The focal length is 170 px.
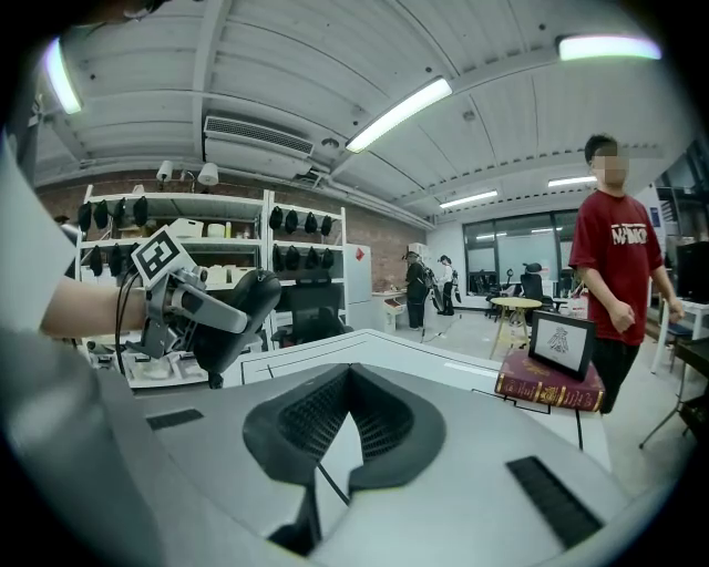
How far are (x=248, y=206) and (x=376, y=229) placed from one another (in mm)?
2635

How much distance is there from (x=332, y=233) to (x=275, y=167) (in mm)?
1356

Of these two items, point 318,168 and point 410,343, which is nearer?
point 410,343

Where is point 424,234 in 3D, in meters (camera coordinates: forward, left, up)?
(4.995, -2.272, 1.478)

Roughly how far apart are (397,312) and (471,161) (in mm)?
2902

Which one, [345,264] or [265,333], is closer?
[265,333]

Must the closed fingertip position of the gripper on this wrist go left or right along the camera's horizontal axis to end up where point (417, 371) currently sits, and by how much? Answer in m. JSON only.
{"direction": "right", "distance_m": 0.170}

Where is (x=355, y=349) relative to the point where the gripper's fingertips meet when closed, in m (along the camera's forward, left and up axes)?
(0.449, -0.011, -0.188)

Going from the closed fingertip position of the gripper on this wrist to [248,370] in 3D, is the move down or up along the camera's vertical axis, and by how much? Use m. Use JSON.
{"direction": "down", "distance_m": 0.202}

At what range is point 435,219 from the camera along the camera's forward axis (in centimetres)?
473.8

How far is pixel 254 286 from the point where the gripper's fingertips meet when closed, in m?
0.144

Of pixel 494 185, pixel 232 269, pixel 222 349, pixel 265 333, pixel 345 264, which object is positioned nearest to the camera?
pixel 222 349

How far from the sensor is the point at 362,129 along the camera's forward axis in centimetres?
134.1

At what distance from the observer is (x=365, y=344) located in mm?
591

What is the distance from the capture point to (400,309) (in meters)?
2.776

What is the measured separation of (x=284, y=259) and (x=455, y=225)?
4.910 m

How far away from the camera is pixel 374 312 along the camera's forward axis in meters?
2.979

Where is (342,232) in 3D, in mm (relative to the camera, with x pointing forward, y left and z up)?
(2186, 146, 651)

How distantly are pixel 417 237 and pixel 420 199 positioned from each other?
5.050 ft

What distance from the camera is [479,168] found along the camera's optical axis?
2.222 m

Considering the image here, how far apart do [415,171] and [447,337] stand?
294.9 cm

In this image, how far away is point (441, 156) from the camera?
2.107m

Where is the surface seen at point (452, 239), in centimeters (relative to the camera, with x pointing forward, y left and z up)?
(454.2, -298.5, 123.0)

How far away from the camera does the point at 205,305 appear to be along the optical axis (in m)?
0.144

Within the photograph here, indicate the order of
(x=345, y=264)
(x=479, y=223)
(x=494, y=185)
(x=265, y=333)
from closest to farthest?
1. (x=265, y=333)
2. (x=345, y=264)
3. (x=494, y=185)
4. (x=479, y=223)

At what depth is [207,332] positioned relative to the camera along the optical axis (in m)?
0.158
